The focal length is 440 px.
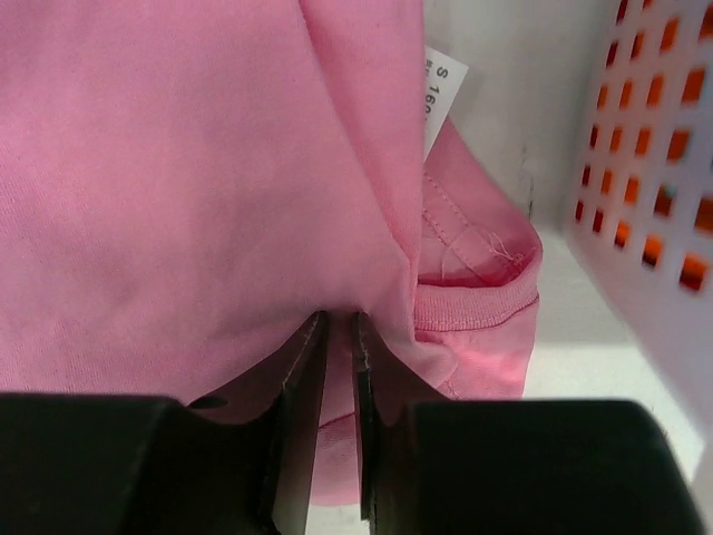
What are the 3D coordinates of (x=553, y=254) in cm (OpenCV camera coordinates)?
(7.0, -0.7, 15.5)

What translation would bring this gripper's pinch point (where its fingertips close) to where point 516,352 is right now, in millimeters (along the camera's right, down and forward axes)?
(62, 11, 3)

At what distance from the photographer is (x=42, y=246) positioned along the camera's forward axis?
0.415 ft

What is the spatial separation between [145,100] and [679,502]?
13.6 cm

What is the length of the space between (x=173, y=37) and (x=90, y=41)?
0.82 inches

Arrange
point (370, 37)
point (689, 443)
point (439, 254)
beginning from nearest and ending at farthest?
1. point (370, 37)
2. point (439, 254)
3. point (689, 443)

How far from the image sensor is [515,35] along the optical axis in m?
0.13

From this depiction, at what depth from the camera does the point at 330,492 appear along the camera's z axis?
164 mm

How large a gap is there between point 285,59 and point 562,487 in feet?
0.40

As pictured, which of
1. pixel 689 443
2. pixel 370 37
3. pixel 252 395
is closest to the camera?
pixel 252 395

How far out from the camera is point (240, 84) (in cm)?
12.0

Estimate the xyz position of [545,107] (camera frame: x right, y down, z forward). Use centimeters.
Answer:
(5.9, -5.2, 13.6)

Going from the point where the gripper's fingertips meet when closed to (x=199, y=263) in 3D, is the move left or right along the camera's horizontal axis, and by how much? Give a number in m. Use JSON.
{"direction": "left", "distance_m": 0.042}

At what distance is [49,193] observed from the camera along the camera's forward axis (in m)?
0.12

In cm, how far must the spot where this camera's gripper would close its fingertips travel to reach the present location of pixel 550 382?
9.2

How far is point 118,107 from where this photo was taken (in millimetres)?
119

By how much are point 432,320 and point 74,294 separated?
0.371 feet

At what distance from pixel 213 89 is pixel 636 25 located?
110 mm

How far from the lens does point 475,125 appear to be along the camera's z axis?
0.445ft

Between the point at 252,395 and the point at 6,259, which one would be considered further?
the point at 6,259

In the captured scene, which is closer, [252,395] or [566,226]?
[252,395]

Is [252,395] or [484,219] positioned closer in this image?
[252,395]

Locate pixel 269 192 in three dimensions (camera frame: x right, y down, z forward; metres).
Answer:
(-0.026, -0.024, 0.130)

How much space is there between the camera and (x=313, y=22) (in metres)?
0.12

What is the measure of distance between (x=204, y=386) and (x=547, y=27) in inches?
6.21

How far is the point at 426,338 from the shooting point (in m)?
0.15

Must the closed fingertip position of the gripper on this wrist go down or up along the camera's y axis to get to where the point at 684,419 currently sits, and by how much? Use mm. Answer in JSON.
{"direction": "down", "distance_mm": 48}
